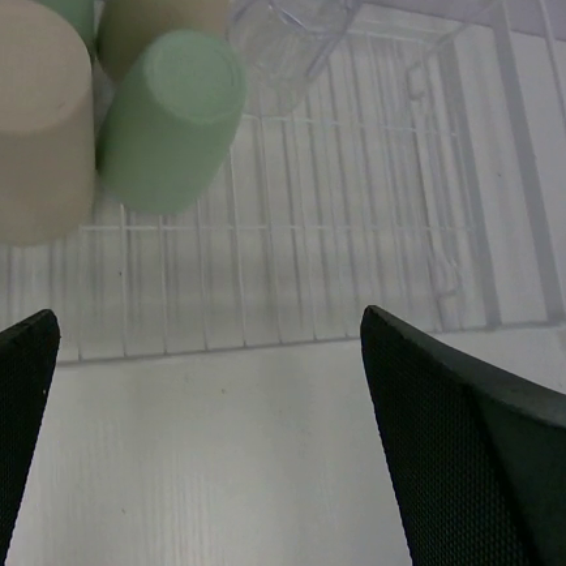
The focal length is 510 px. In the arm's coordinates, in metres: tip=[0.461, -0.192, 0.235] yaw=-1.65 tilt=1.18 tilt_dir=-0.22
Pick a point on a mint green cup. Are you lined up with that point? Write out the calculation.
Mint green cup: pixel (170, 125)
Going straight down, the gripper lands at: (105, 364)
Error right in the image ≈ 0.007 m
Error up in the image ≈ 0.106 m
Image right, in the arm's axes = (cos(yaw), sin(yaw)) = (cos(-1.65), sin(-1.65)) = (-0.079, -0.997)
Image up, in the arm's axes = (-sin(yaw), cos(yaw)) = (0.997, -0.079)
Move = error right · image right + error up · image up = 0.007 · (-0.079, -0.997) + 0.106 · (0.997, -0.079) = (0.105, -0.015) m
Goal = tip + move = (0.461, -0.192) + (0.105, -0.015) = (0.566, -0.207) m
Distance to move = √(0.105² + (-0.015)²) = 0.106 m
Lined up (within 0.02 m)? 0.106 ≥ 0.02, so no
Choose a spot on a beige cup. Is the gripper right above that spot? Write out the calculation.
Beige cup: pixel (8, 60)
Going straight down, the gripper lands at: (105, 364)
Error right in the image ≈ -0.066 m
Error up in the image ≈ 0.104 m
Image right, in the arm's axes = (cos(yaw), sin(yaw)) = (cos(-1.65), sin(-1.65)) = (-0.079, -0.997)
Image up, in the arm's axes = (-sin(yaw), cos(yaw)) = (0.997, -0.079)
Move = error right · image right + error up · image up = -0.066 · (-0.079, -0.997) + 0.104 · (0.997, -0.079) = (0.109, 0.058) m
Goal = tip + move = (0.461, -0.192) + (0.109, 0.058) = (0.570, -0.134) m
Distance to move = √(0.109² + 0.058²) = 0.123 m
Lined up (within 0.02 m)? 0.123 ≥ 0.02, so no
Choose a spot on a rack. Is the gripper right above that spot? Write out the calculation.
Rack: pixel (399, 194)
Going straight down, the gripper lands at: (105, 364)
Error right in the image ≈ 0.253 m
Error up in the image ≈ 0.153 m
Image right, in the arm's axes = (cos(yaw), sin(yaw)) = (cos(-1.65), sin(-1.65)) = (-0.079, -0.997)
Image up, in the arm's axes = (-sin(yaw), cos(yaw)) = (0.997, -0.079)
Move = error right · image right + error up · image up = 0.253 · (-0.079, -0.997) + 0.153 · (0.997, -0.079) = (0.133, -0.264) m
Goal = tip + move = (0.461, -0.192) + (0.133, -0.264) = (0.594, -0.456) m
Distance to move = √(0.133² + (-0.264)²) = 0.296 m
Lined up (within 0.02 m)? 0.296 ≥ 0.02, so no
